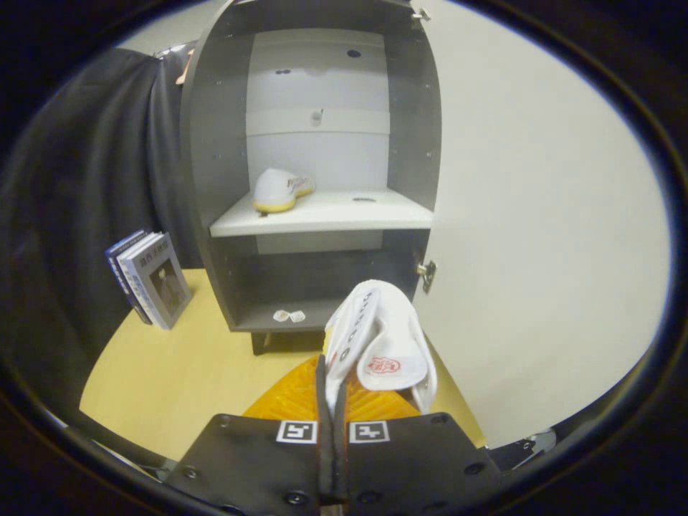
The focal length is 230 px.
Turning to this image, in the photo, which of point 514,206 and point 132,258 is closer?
point 514,206

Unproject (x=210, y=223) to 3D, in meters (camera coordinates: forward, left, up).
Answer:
(0.286, 0.184, 0.056)

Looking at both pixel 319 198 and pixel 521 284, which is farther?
pixel 319 198

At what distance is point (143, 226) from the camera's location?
624 millimetres

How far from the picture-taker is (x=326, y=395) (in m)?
0.10

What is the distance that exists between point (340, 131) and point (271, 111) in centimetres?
17.3

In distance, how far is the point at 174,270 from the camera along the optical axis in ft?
1.65

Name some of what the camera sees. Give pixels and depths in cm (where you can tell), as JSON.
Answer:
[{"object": "yellow sole", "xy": [275, 208], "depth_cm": 30.9}, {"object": "red emblem", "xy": [385, 366], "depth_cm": 11.5}, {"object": "pale yellow wooden tabletop", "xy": [169, 373], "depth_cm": 34.6}, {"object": "cream-white cabinet door", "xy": [536, 251]}, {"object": "grey shoe cabinet", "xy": [206, 165], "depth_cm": 25.9}]

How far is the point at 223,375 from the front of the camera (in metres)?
0.38

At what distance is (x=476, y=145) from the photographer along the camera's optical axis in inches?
8.53

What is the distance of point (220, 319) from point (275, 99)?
63.8 centimetres

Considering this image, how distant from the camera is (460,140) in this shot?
0.24 m

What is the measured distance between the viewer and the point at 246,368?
15.83 inches

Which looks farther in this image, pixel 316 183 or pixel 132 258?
pixel 316 183

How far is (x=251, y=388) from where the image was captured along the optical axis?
1.172 feet

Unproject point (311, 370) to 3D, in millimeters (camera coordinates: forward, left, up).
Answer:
(119, 18, -74)

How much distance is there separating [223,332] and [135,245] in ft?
1.08

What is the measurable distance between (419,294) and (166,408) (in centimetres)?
56.5
